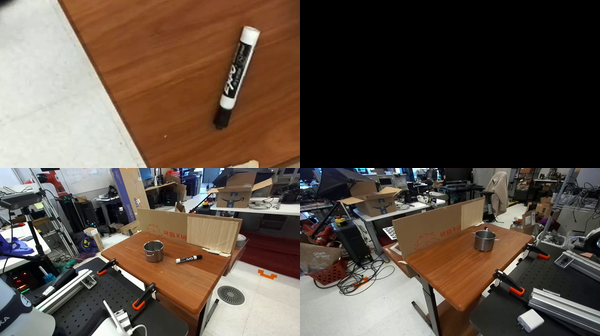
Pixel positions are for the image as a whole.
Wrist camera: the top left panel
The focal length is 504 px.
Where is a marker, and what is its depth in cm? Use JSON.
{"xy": [236, 74], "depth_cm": 56.1}
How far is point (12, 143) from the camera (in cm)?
141.5
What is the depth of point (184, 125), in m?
0.596
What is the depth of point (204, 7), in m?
0.532
